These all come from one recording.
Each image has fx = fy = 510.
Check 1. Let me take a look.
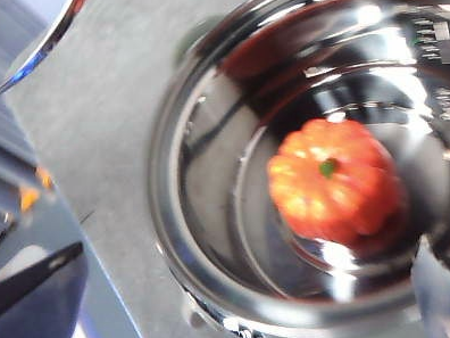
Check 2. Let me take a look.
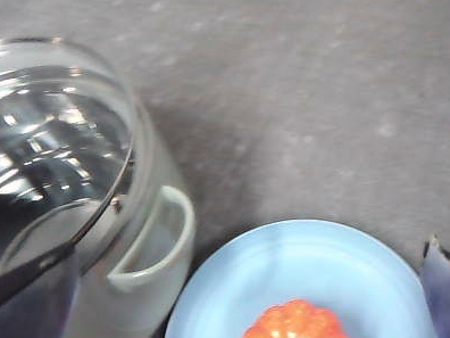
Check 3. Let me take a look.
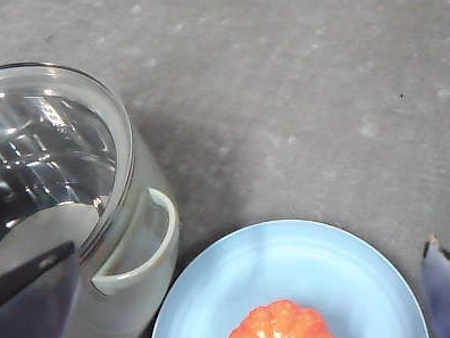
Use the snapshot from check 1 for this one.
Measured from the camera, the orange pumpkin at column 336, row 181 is 29.8cm away.
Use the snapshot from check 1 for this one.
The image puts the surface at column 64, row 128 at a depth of 62.3cm.
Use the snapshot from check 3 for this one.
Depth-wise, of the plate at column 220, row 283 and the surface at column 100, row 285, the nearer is the surface at column 100, row 285.
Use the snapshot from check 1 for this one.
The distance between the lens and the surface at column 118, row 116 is 58.5cm.
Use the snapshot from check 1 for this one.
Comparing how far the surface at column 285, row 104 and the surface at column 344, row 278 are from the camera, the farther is the surface at column 285, row 104.
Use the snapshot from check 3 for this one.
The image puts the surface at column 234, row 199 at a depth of 47.8cm.
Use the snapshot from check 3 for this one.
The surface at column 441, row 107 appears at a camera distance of 49.3cm.
